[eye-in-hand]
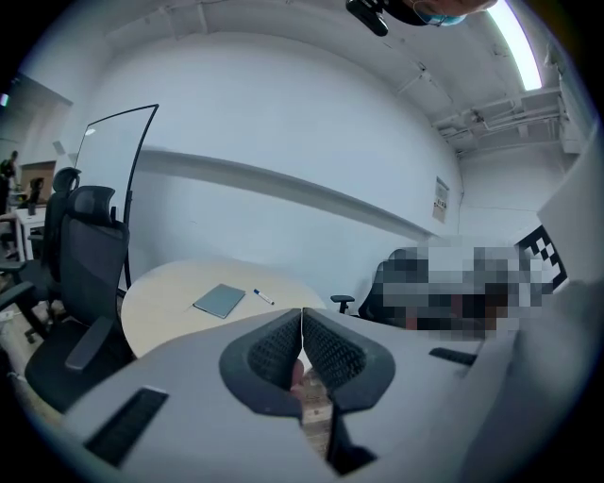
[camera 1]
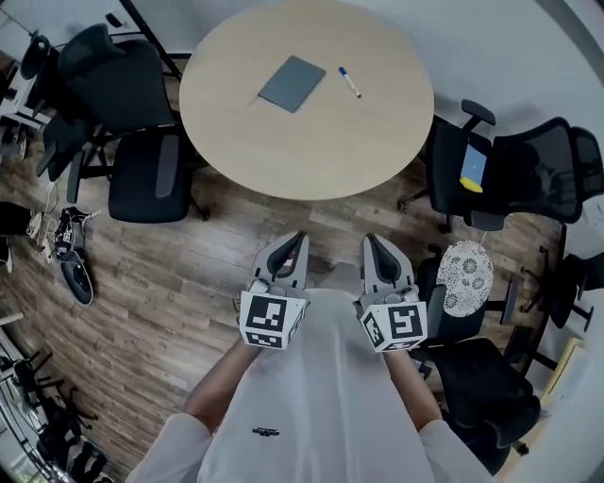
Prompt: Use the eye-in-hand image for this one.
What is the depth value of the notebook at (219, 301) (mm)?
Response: roughly 573 millimetres

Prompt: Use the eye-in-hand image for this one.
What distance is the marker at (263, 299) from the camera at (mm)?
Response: roughly 706 millimetres

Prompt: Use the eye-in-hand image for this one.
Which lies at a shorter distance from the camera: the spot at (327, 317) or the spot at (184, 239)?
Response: the spot at (327, 317)

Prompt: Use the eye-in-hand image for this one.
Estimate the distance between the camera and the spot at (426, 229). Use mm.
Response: roughly 1461 millimetres

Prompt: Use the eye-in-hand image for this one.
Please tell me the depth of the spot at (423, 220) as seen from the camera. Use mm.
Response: roughly 1422 millimetres

